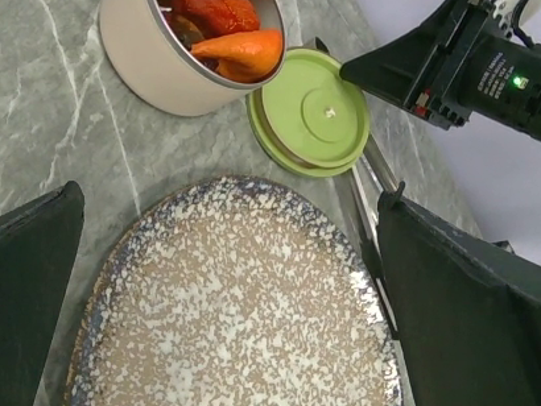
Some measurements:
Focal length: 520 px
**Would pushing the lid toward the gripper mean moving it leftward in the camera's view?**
yes

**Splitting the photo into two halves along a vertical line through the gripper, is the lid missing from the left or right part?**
left

